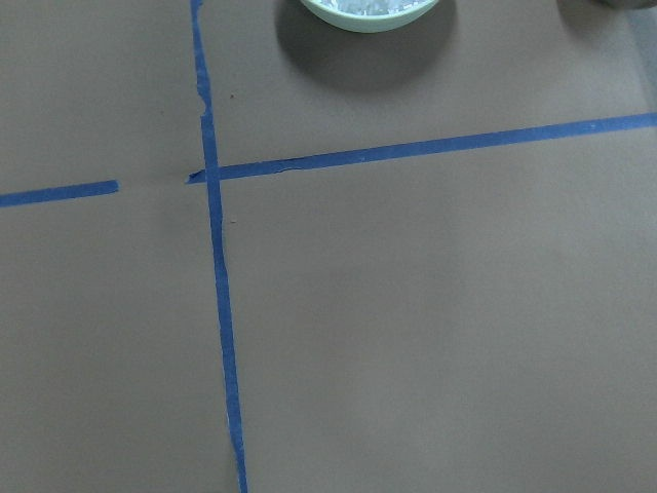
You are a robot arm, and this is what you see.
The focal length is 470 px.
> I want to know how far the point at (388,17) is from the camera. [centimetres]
30.6
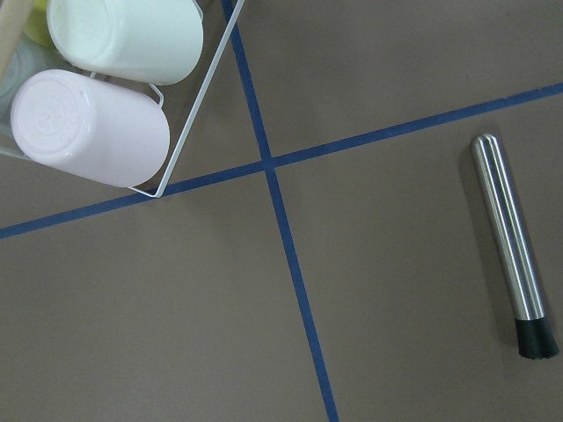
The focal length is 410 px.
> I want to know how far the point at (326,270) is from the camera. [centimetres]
39.3
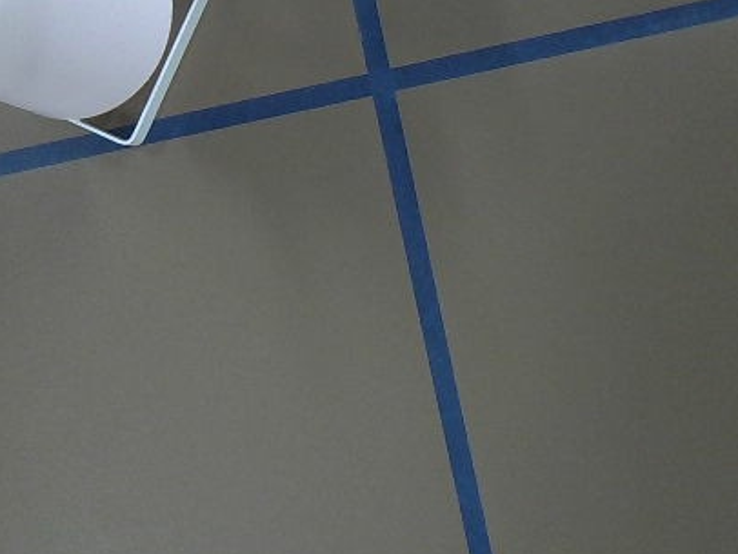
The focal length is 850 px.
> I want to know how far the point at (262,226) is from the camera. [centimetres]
37.2
